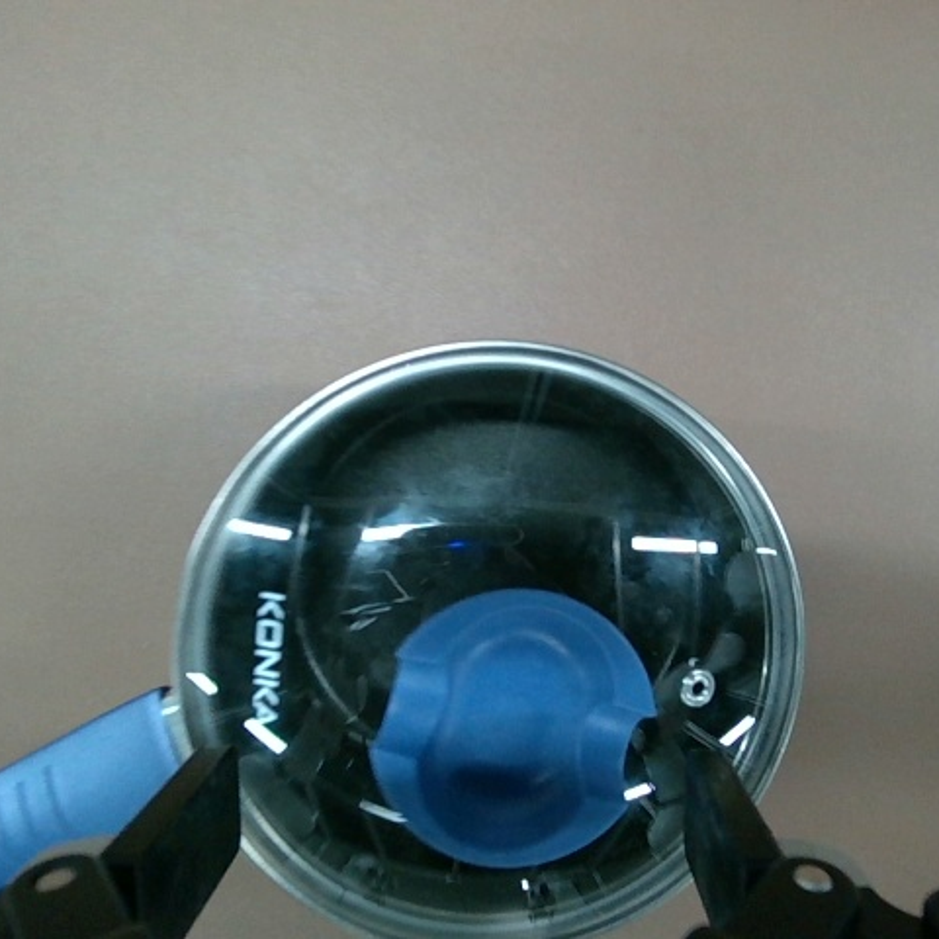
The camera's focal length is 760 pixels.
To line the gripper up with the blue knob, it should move 1.1 centimeters right and 1.0 centimeters up.
